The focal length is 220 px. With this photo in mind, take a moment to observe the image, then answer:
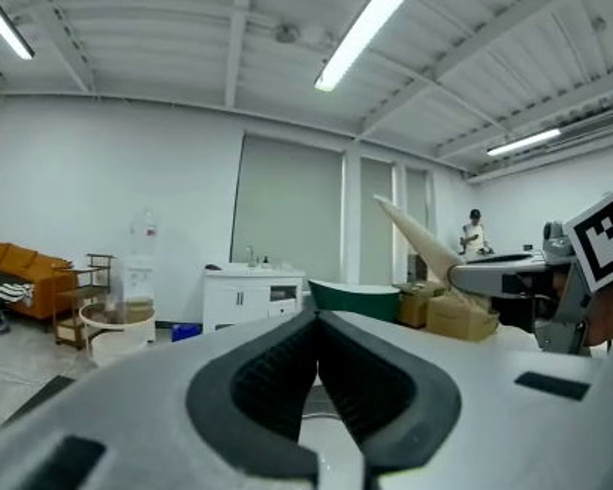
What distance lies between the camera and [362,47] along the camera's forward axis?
4.190ft

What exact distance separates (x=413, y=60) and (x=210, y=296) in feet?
10.473

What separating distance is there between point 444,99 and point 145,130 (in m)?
3.973

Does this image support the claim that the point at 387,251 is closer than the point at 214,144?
No

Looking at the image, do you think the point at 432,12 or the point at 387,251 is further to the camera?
the point at 387,251

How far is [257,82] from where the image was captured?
225.6cm

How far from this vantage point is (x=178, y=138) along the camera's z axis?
251.5cm

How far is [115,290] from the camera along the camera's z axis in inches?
88.95

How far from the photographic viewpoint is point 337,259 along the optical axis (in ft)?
11.138

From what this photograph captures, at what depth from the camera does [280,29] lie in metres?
1.150

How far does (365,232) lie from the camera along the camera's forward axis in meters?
3.548

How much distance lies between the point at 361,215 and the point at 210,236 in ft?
7.422

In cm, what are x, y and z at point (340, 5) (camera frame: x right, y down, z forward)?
(25.9, -188.9, 116.4)

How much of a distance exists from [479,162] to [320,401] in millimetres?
5465

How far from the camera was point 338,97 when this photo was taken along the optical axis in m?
2.502

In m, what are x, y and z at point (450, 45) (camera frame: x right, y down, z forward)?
(1.393, -1.843, 1.380)

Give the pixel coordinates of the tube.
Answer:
(414, 233)

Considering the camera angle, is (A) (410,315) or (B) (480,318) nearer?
(B) (480,318)
